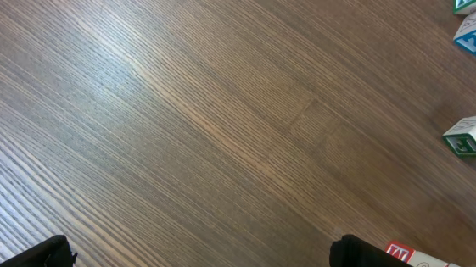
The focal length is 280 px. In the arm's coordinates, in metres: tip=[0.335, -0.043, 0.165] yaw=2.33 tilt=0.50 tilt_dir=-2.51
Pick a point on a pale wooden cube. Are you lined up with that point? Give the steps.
Pale wooden cube: at (461, 136)
Spot straight below the gripper: (192, 194)
Offset right in the picture ≈ 0.265 m
Offset up in the picture ≈ 0.061 m
Picture right, in the arm's axes = (cos(yaw), sin(yaw)) = (cos(2.33), sin(2.33)) = (-0.688, 0.725)
Picture up, in the arm's axes = (-sin(yaw), cos(yaw)) = (-0.725, -0.688)
Move = offset right × picture right + offset up × picture up = 0.265 × (-0.688, 0.725) + 0.061 × (-0.725, -0.688) = (-0.227, 0.150) m
New position = tip + move = (0.335, -0.043) + (-0.227, 0.150) = (0.108, 0.107) m
Distance to move = √((-0.227)² + 0.150²) = 0.272 m
Lined up (within 0.02 m)? 0.272 ≥ 0.02, so no
